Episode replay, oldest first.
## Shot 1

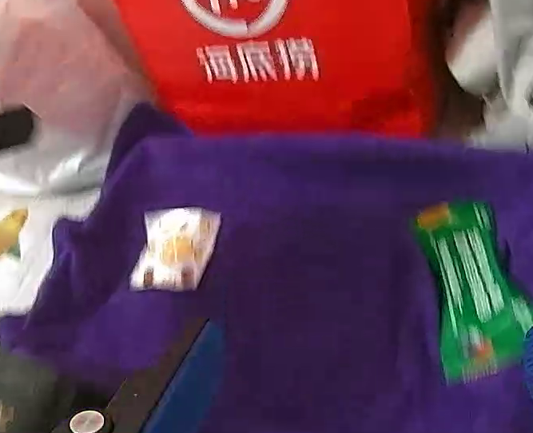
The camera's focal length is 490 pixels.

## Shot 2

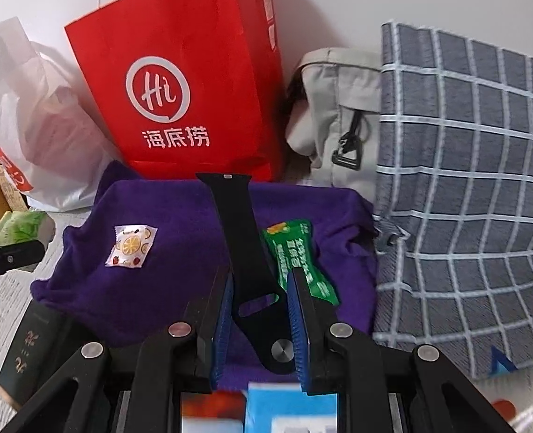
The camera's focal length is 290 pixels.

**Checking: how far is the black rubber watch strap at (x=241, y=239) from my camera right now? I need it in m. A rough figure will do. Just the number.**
0.13

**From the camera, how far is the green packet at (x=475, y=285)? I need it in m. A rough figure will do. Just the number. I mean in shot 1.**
0.25

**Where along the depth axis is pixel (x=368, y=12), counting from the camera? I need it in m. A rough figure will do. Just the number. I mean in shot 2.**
0.28

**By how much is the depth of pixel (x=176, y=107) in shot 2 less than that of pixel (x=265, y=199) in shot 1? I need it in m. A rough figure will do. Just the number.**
0.07

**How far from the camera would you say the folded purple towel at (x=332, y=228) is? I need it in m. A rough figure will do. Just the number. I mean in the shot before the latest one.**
0.33

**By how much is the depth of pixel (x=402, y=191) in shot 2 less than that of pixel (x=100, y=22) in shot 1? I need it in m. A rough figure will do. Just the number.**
0.26

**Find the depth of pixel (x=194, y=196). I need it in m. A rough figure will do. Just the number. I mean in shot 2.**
0.35

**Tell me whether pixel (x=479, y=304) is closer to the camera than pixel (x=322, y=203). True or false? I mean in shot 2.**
True

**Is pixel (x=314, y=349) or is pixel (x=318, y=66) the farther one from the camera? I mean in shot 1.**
pixel (x=318, y=66)

